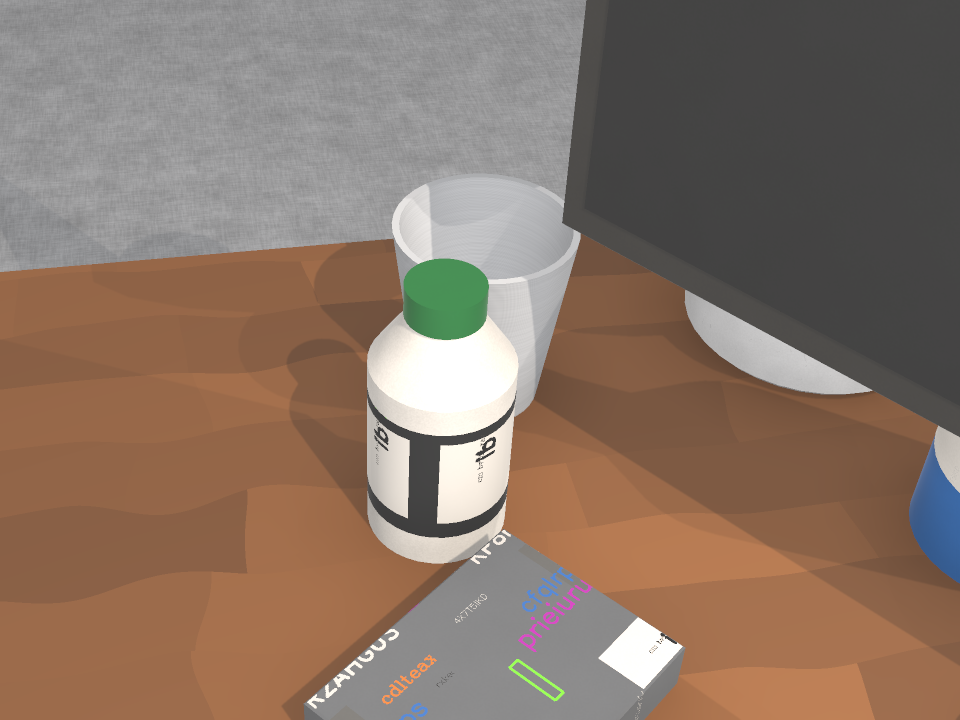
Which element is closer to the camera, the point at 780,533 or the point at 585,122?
the point at 585,122

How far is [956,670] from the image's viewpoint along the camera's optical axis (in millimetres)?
514

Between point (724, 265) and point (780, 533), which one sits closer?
point (724, 265)

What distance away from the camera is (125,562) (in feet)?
1.75

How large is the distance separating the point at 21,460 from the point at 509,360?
0.707 ft

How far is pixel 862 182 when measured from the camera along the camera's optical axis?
39.6 centimetres

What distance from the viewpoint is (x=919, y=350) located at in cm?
41.1

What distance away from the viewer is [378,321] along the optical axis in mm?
651

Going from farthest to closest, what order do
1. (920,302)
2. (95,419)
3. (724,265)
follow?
(95,419), (724,265), (920,302)

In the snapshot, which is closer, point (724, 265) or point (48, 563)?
point (724, 265)

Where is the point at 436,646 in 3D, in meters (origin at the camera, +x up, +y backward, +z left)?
(-0.100, -0.483, 0.015)

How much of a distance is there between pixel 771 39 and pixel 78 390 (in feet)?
1.15

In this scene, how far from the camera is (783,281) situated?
1.422 ft

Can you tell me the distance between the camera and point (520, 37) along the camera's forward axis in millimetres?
2433

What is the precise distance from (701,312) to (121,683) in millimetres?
307

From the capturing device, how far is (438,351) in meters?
0.48

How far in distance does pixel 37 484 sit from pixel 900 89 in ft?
1.21

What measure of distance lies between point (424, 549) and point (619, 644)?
0.294 ft

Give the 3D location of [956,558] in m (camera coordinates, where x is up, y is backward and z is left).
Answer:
(-0.078, -0.542, -0.187)

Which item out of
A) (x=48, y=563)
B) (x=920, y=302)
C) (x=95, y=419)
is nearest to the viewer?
(x=920, y=302)

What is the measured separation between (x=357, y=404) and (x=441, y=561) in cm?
9.7

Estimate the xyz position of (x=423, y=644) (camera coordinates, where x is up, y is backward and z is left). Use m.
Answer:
(-0.099, -0.483, 0.020)

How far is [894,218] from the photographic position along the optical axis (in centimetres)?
39.5
